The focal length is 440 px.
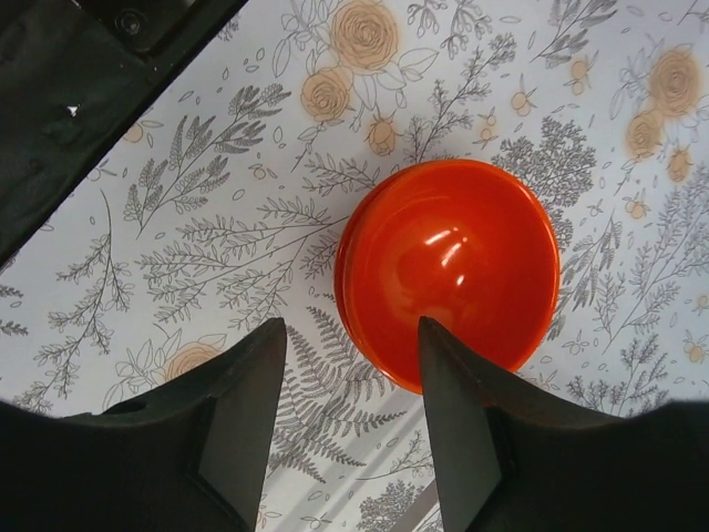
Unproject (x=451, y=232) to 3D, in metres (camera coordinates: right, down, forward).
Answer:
(0.051, -0.020, 0.230)

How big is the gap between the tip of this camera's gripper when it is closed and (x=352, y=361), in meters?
0.127

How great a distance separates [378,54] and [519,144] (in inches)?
4.10

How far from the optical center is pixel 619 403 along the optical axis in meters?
0.326

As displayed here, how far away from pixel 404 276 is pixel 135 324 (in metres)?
0.149

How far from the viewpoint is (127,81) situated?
0.221 metres

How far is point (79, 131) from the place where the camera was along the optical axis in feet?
0.718

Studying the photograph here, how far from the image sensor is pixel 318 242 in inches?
10.01

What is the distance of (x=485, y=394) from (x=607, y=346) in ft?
0.934

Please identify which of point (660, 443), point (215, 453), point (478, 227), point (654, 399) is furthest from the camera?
point (654, 399)

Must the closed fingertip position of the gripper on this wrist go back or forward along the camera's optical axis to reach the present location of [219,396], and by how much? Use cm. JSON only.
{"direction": "back", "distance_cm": 6.9}

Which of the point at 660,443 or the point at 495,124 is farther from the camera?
the point at 495,124

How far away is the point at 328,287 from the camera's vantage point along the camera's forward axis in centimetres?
26.1

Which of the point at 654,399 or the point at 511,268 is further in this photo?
the point at 654,399

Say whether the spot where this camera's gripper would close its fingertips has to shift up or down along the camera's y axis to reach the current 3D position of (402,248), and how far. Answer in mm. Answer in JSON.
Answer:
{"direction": "up", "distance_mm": 31}

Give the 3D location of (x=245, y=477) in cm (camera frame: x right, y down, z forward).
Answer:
(-2.4, 4.5, 9.5)

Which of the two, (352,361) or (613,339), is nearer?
(352,361)

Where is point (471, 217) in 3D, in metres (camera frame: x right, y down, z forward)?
(0.060, -0.027, 0.225)

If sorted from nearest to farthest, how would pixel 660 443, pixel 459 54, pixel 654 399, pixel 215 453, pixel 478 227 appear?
1. pixel 660 443
2. pixel 215 453
3. pixel 478 227
4. pixel 459 54
5. pixel 654 399

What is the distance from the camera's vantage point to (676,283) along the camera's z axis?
0.321 metres

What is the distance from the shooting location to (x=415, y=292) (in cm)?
23.4

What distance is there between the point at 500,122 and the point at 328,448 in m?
0.231

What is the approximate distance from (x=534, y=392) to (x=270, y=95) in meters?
0.209

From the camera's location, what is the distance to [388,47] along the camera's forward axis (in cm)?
24.7

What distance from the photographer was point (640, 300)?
31.6cm

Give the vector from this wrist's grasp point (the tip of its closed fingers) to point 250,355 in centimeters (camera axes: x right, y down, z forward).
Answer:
(-2.4, 0.1, -4.4)

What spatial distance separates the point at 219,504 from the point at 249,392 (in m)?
0.025
